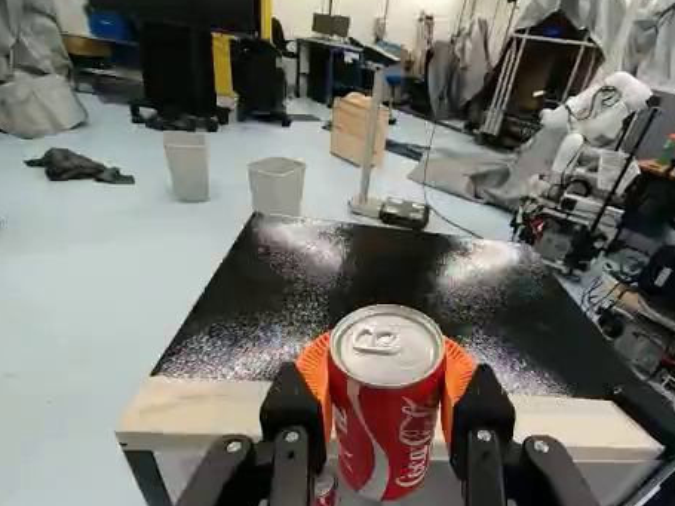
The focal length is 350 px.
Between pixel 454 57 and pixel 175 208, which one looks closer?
pixel 175 208

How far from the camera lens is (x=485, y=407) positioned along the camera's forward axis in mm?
128

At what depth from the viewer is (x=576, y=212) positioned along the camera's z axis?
1995mm

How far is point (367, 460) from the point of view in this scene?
0.614ft

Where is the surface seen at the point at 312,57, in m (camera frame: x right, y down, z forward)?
(-0.427, -3.658, 7.243)

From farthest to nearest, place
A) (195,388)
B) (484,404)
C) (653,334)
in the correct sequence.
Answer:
(653,334) > (195,388) > (484,404)

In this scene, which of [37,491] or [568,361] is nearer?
[568,361]

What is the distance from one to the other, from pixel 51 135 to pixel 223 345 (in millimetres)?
4148

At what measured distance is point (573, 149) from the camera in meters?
2.06

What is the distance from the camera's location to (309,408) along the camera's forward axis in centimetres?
13.5

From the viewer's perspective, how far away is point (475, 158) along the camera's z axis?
13.799 ft

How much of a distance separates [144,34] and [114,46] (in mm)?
1829

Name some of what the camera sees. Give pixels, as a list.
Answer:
- red can (389, 419)

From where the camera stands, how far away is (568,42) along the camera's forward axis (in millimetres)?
4061

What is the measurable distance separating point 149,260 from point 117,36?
408.3cm

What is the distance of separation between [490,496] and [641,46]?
407.1 cm

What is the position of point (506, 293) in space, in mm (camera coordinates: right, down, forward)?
(228, 53, 449)

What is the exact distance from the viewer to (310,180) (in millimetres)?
3318
